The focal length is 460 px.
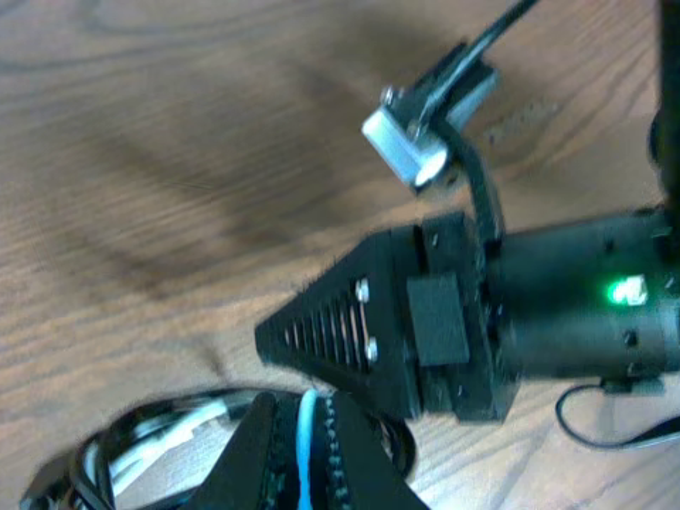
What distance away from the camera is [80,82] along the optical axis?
1.020ft

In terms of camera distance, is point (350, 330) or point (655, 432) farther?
point (655, 432)

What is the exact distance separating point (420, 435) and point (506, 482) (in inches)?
3.05

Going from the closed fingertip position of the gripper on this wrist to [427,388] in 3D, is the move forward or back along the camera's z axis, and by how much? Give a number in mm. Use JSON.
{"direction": "forward", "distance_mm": 60}

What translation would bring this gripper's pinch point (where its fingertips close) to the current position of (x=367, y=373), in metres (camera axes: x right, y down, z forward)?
(0.018, 0.009, 0.074)

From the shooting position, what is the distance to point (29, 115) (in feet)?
0.98

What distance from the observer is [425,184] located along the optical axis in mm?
194

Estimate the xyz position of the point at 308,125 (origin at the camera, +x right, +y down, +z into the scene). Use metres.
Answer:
(-0.025, -0.100, 0.353)

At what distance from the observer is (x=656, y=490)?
385 mm

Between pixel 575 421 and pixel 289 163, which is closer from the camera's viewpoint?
pixel 289 163

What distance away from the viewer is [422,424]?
34.1cm

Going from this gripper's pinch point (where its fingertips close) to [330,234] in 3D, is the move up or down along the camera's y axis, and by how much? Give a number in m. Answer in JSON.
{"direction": "up", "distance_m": 0.049}

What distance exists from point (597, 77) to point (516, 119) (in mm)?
102

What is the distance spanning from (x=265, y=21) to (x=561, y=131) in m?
0.27

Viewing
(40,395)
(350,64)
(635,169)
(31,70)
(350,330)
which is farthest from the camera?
(635,169)

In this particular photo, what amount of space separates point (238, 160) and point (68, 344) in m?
0.17

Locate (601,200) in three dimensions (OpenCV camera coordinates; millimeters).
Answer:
(227, -48, 417)

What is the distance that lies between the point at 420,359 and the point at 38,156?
289mm

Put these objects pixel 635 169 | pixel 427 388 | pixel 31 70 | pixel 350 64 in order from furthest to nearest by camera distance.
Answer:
pixel 635 169
pixel 350 64
pixel 31 70
pixel 427 388

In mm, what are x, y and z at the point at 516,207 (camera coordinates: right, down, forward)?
(145, -39, 392)

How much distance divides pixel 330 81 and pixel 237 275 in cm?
17.1

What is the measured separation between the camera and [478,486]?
0.34 meters

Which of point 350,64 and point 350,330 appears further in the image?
point 350,64

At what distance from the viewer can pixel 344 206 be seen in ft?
1.15

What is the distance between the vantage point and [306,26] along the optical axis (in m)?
0.37

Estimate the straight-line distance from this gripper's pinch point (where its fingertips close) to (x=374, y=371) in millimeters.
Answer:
72

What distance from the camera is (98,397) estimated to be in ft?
0.93
